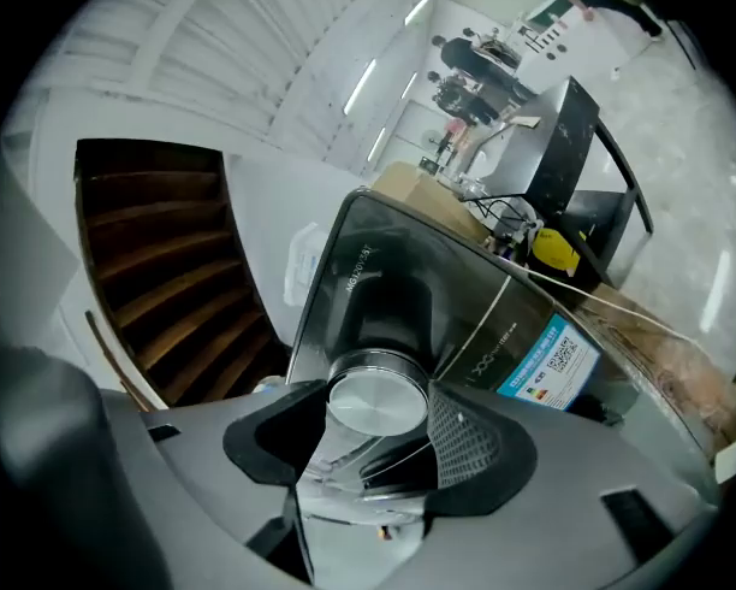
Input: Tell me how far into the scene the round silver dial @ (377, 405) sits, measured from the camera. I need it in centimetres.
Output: 9.3 cm.
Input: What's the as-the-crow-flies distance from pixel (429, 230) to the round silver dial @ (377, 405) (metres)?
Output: It comes to 0.097 m.
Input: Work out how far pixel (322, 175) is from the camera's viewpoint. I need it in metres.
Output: The camera is 1.411 m from pixel (322, 175).
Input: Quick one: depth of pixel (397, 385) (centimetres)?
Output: It's 8.7 cm away.
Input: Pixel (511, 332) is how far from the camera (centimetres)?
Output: 8.6 cm.
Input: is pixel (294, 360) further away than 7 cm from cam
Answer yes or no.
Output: Yes.
